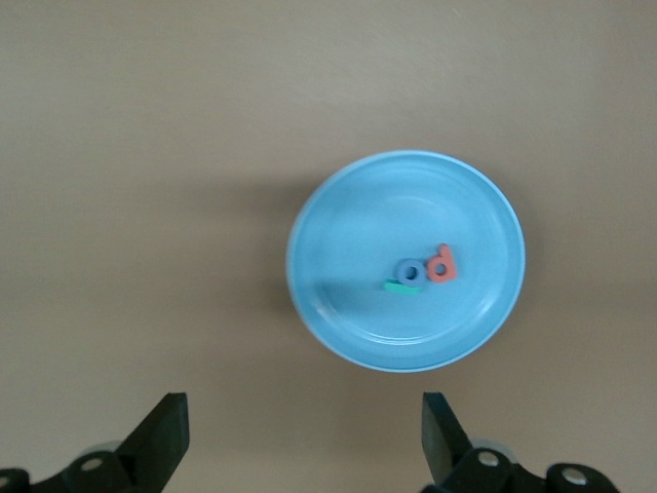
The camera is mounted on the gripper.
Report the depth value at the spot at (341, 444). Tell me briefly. Somewhere near 42.1 centimetres.
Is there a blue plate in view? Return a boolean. True
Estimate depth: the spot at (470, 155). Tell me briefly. Looks like 33.3 centimetres.
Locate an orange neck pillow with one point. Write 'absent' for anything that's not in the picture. absent
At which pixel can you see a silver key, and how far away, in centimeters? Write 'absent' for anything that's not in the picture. absent
